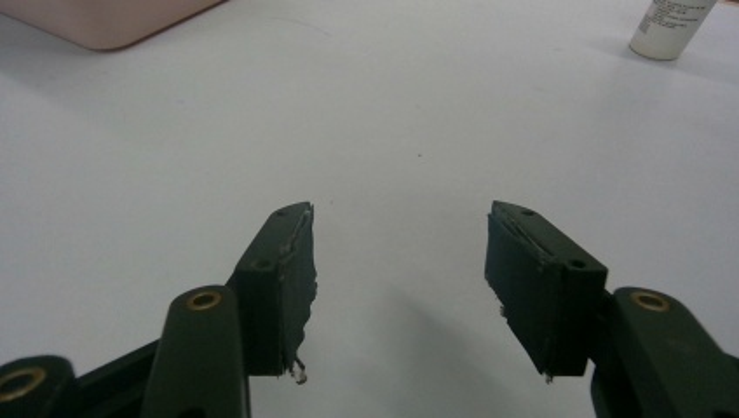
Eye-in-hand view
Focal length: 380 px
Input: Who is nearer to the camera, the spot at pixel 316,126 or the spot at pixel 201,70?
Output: the spot at pixel 316,126
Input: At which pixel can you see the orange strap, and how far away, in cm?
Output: I don't see the orange strap anywhere in the frame.
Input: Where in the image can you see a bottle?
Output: 668,26
